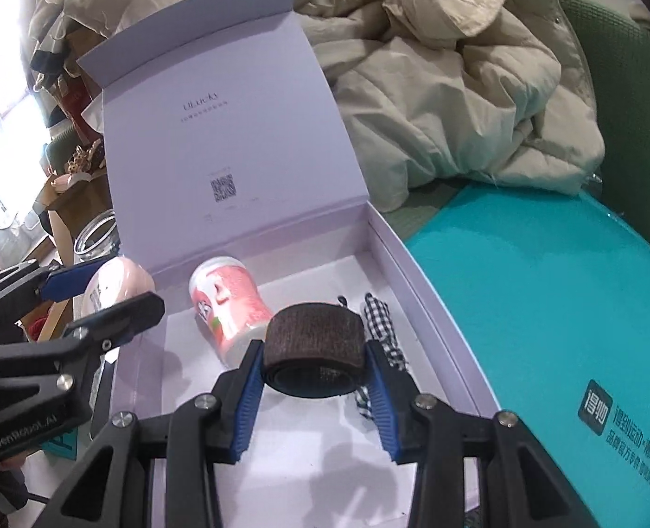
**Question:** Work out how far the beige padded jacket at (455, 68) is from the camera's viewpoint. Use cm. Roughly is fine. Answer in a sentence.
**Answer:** The depth is 22cm.

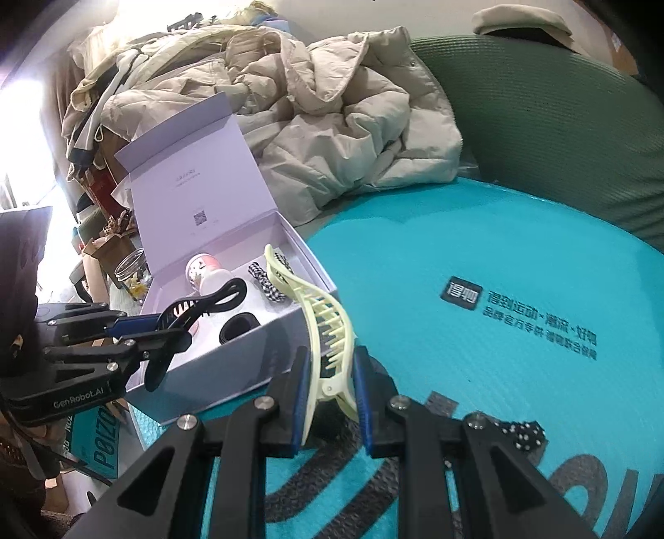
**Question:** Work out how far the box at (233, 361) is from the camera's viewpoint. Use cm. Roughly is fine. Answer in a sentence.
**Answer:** The depth is 18cm.

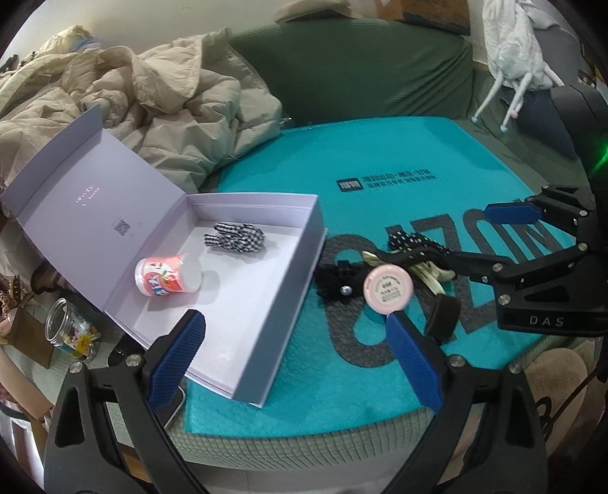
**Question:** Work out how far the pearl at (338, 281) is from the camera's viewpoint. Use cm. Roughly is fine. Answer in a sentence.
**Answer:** The depth is 24cm.

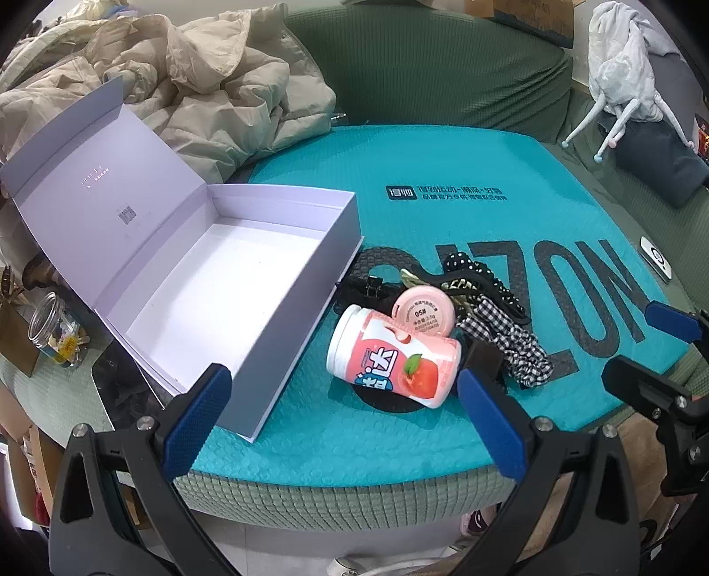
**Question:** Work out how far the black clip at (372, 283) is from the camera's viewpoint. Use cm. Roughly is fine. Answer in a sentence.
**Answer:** The depth is 23cm.

